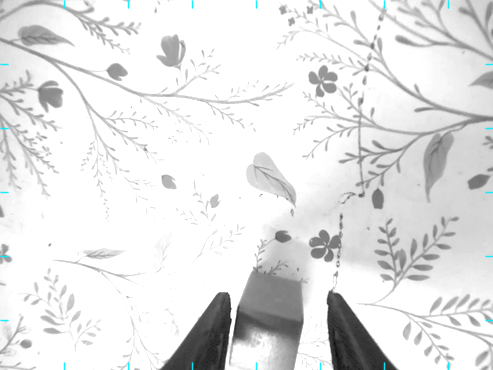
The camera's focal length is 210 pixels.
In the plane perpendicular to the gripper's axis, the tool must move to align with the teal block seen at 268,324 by 0.3 cm to the left and 0.3 cm down.
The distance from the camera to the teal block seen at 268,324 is 9.0 cm.
